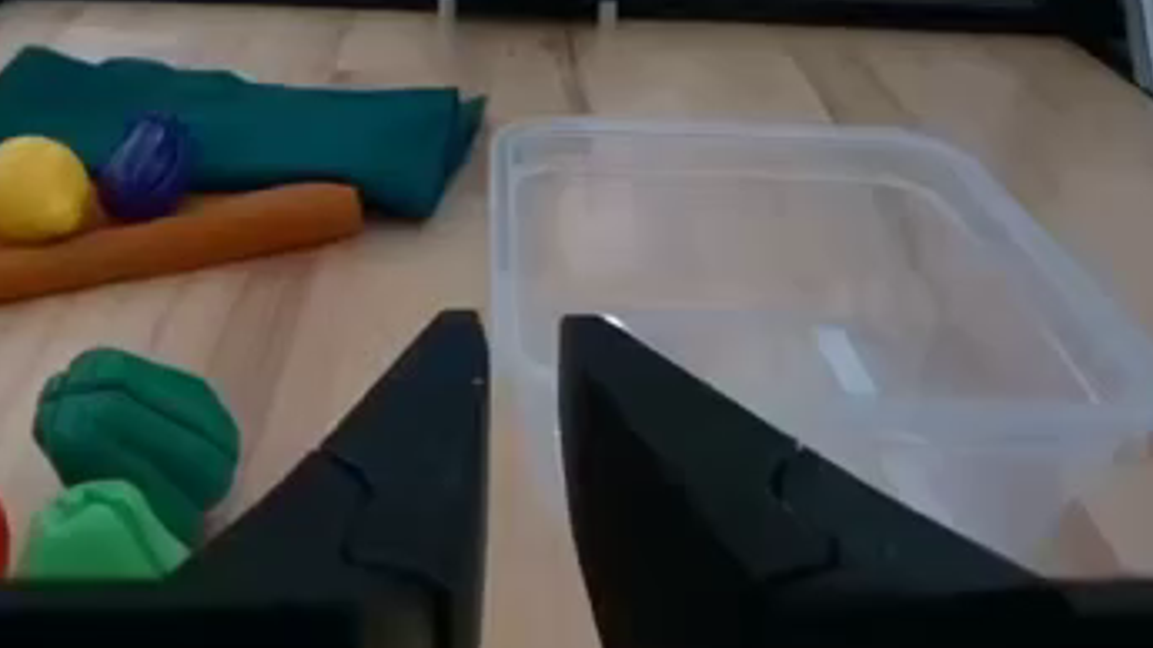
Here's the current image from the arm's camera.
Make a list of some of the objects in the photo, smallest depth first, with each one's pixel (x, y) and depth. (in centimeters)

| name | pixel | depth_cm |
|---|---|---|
| green toy cabbage | [95, 529] | 23.9 |
| green toy pepper | [152, 425] | 28.7 |
| purple toy vegetable | [148, 175] | 45.6 |

